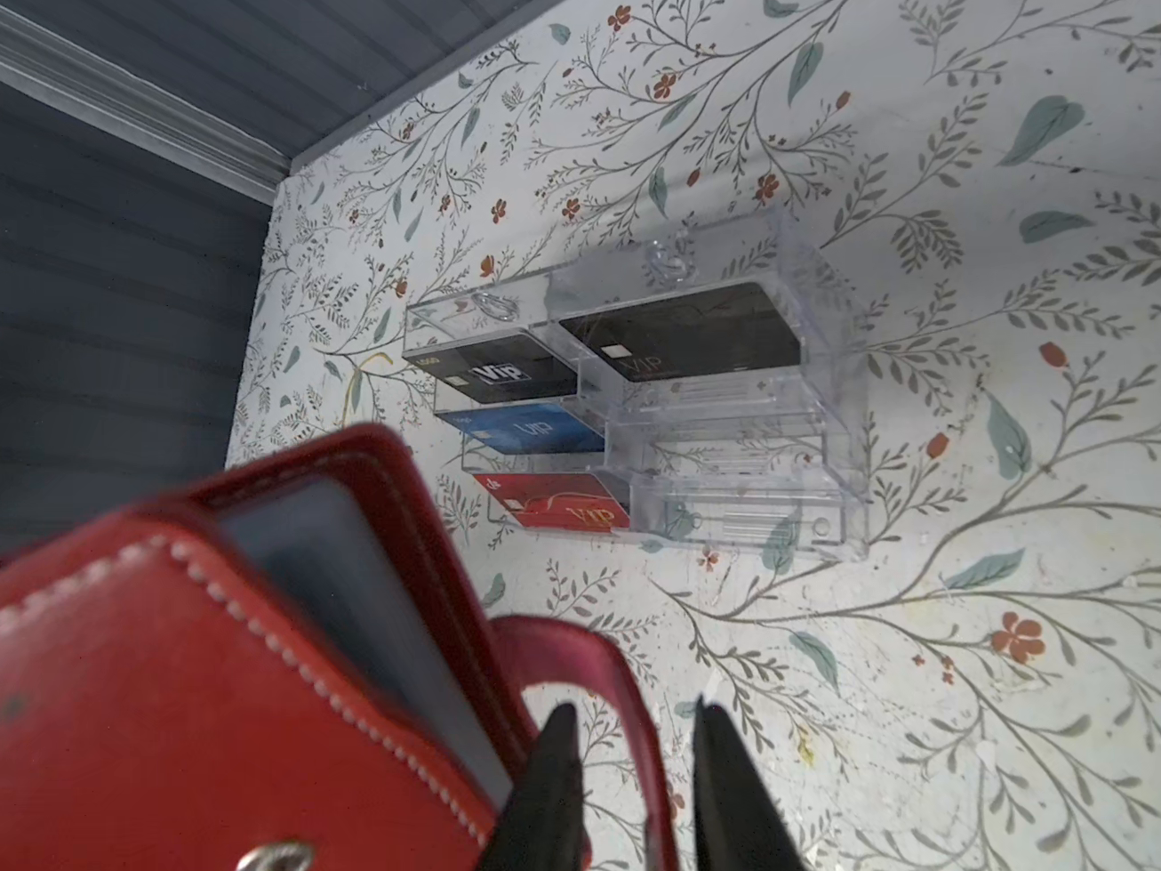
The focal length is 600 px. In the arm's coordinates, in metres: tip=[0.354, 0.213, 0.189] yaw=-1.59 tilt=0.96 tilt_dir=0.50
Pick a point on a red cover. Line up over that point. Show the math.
Red cover: pixel (86, 727)
Where the gripper would land: (897, 660)
Offset right in the image ≈ -0.026 m
Offset up in the image ≈ 0.008 m (as if seen from straight overhead; perspective puts the point's pixel below the landing spot)
Image right, in the arm's axes = (cos(yaw), sin(yaw)) = (cos(-1.59), sin(-1.59)) = (-0.019, -1.000)
Image up, in the arm's axes = (-sin(yaw), cos(yaw)) = (1.000, -0.019)
Move = offset right × image right + offset up × image up = -0.026 × (-0.019, -1.000) + 0.008 × (1.000, -0.019) = (0.008, 0.026) m
New position = tip + move = (0.354, 0.213) + (0.008, 0.026) = (0.362, 0.239) m
Distance to move = √(0.008² + 0.026²) = 0.027 m
Lined up before moving (within 0.02 m)? 0.027 ≥ 0.02, so no
